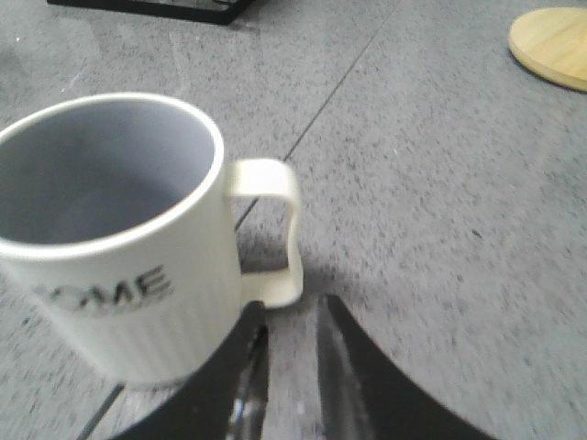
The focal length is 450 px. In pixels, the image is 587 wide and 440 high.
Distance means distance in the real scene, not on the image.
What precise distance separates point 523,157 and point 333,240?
140 millimetres

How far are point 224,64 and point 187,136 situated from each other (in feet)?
0.783

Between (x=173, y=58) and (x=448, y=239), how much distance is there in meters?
0.282

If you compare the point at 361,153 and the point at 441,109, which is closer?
the point at 361,153

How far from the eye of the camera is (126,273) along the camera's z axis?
0.427 ft

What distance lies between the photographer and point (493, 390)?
0.610ft

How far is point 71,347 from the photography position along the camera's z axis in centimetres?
20.5

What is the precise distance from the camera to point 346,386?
7.5 cm

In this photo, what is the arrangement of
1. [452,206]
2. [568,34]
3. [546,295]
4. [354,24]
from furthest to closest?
[354,24] → [568,34] → [452,206] → [546,295]

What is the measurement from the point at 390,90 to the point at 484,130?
78mm

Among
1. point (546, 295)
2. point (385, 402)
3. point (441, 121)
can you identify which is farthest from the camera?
point (441, 121)

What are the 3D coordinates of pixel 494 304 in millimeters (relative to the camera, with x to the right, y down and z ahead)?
(96, 45, 214)

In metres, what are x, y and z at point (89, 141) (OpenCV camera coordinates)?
(-0.077, -0.026, 0.175)

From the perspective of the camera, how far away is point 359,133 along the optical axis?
311mm

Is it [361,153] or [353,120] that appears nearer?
[361,153]

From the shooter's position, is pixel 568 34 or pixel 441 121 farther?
pixel 568 34

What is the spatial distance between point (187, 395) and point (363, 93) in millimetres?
306

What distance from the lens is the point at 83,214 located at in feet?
0.606

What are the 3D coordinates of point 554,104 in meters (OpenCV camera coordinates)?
(0.189, -0.075, 0.327)

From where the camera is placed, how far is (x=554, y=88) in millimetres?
343

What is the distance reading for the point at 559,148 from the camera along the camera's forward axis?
293 millimetres

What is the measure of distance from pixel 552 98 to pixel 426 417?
33.7 centimetres

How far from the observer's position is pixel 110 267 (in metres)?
0.126
